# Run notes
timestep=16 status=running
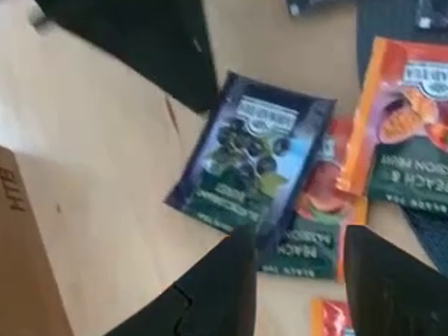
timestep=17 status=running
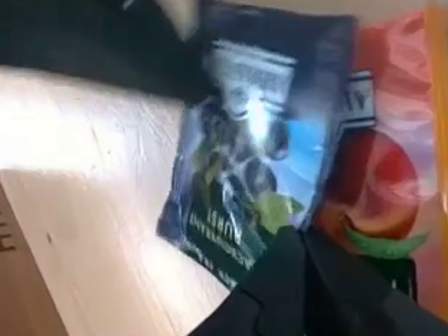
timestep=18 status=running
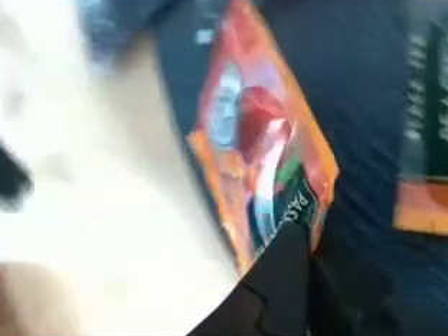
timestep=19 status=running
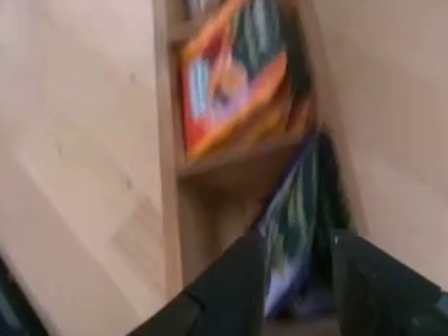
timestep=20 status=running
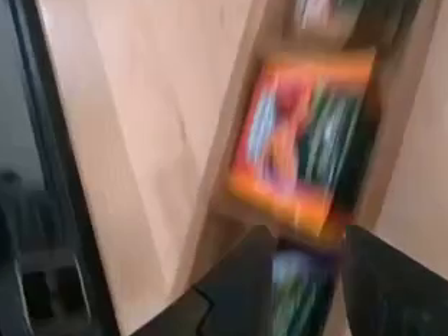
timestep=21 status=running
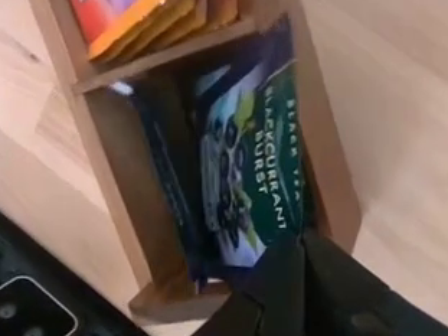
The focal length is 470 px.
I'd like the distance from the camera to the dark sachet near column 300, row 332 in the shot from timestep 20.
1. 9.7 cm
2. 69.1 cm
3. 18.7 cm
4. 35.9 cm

3

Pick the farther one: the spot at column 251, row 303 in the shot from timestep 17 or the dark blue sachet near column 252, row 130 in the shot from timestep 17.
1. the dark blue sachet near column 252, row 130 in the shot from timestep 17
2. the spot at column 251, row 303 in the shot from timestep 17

1

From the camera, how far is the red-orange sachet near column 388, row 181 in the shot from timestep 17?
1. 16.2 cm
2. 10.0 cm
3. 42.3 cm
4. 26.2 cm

2

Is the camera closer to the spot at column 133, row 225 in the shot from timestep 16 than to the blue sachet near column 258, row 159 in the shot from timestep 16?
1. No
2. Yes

1

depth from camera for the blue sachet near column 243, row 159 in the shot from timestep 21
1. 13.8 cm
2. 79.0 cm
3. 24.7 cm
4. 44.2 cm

1

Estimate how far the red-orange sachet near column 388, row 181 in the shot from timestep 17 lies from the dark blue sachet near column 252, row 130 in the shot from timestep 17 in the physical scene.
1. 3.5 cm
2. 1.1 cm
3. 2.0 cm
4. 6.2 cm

1

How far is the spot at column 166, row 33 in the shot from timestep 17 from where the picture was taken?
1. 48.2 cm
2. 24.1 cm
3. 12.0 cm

3

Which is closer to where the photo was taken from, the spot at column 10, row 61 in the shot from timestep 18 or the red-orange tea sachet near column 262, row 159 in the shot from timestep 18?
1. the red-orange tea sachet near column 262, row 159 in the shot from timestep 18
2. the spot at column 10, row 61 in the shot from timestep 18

1

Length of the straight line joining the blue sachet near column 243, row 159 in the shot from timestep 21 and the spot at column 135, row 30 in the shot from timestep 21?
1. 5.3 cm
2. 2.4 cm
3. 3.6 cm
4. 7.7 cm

1

